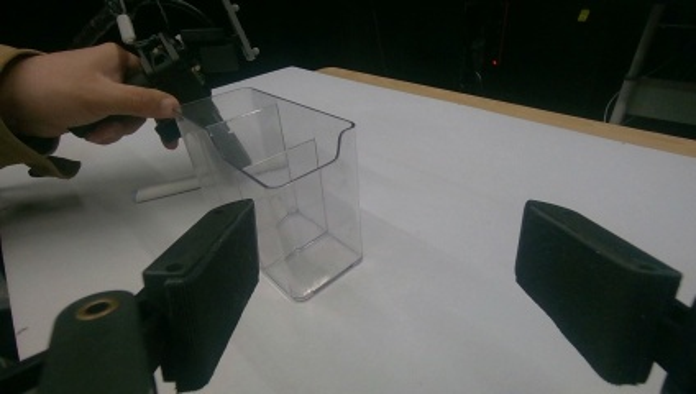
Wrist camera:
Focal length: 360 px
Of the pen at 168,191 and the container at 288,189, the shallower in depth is the container.
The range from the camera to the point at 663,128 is 144.6 cm.
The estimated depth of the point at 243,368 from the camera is 18.9 cm.
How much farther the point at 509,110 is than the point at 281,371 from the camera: 32.8 cm.
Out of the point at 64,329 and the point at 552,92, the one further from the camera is the point at 552,92.
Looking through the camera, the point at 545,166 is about 34.5 cm away.
